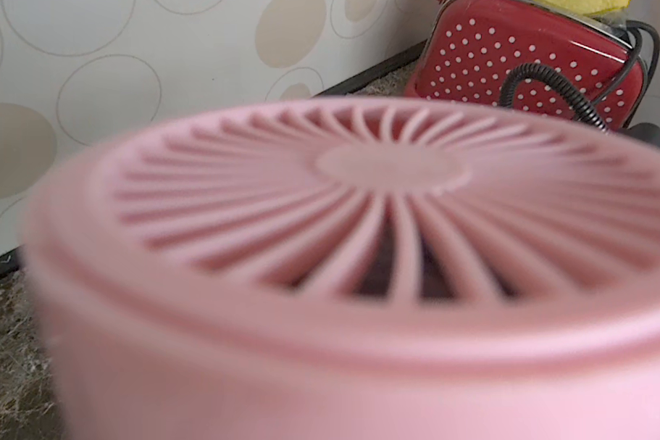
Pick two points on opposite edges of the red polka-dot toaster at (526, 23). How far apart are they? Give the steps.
True size ≈ 21.5 cm
Opposite edges: (440, 10), (637, 41)
Size in the image = √((637 - 440)² + (41 - 10)²) = 199 px
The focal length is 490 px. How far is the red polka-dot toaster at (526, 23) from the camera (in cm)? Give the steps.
Distance = focal length · true size / size in the image = 490 · 21.5 / 199 = 52.9 cm
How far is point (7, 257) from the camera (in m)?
0.515
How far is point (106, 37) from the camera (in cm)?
44.5
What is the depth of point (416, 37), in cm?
78.3
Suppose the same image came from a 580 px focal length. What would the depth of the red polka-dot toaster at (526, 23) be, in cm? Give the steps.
Distance = focal length · true size / size in the image = 580 · 21.5 / 199 = 62.7 cm
